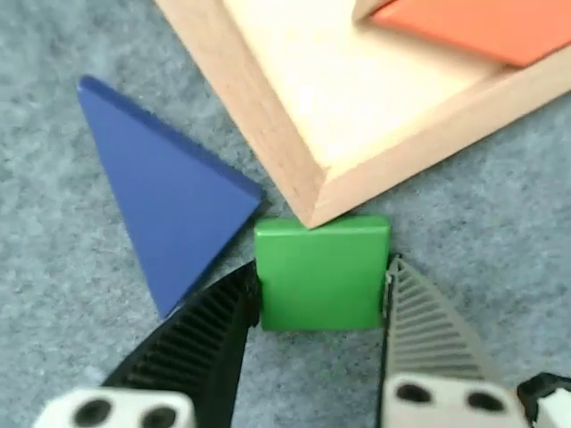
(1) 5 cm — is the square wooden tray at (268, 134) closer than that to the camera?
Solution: no
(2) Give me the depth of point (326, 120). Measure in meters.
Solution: roughly 0.095 m
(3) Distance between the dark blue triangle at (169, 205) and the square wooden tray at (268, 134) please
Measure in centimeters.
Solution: roughly 2.9 cm
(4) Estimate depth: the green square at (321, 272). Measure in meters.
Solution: roughly 0.107 m
